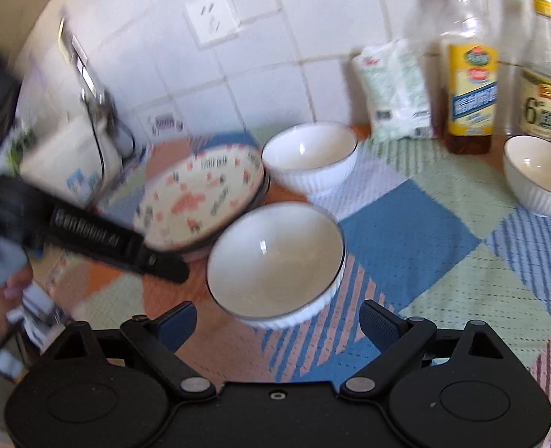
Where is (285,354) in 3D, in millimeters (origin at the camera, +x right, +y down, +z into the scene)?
(8, 111, 222)

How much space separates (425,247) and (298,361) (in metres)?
0.164

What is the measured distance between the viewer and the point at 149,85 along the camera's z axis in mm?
536

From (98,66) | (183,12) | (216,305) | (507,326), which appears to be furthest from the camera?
(98,66)

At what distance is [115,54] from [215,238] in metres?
0.549

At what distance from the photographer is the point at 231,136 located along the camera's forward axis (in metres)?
0.555

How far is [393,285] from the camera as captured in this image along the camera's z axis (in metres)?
0.235

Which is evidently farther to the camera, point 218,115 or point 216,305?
point 218,115

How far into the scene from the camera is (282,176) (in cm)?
30.9

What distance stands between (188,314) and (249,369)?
5.46 inches

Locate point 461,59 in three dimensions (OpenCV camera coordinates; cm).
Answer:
(22.0, -20.2, 23.6)

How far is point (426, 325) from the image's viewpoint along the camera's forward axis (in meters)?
0.082

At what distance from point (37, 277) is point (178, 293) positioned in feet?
1.639

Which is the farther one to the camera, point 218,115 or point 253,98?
point 218,115

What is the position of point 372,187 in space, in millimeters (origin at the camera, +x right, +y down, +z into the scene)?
(120, -47, 333)

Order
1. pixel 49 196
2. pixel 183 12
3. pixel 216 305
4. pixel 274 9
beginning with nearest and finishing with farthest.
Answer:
1. pixel 49 196
2. pixel 216 305
3. pixel 274 9
4. pixel 183 12

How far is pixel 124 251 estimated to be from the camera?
5.41 inches

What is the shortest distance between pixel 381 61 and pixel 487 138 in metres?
0.185

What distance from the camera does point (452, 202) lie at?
0.906 feet

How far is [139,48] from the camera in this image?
1.513ft

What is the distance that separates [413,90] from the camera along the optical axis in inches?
12.81

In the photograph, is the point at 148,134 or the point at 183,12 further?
the point at 148,134

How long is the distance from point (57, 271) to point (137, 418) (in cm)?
60.5
